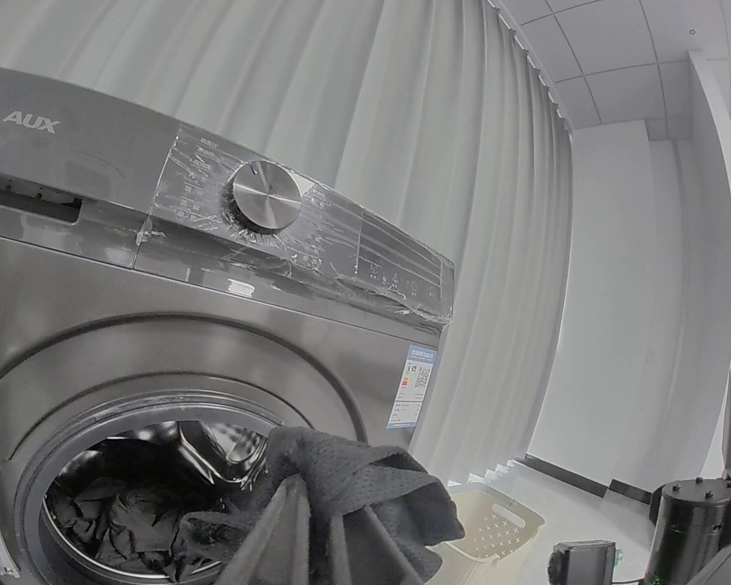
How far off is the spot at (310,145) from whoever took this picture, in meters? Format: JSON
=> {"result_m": 0.791}
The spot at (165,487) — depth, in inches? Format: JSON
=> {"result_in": 14.5}
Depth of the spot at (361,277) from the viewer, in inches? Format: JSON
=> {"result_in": 12.1}
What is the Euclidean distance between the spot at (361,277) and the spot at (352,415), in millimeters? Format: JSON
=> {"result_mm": 160}
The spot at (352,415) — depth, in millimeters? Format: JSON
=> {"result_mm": 332}
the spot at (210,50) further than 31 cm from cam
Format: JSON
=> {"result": true}
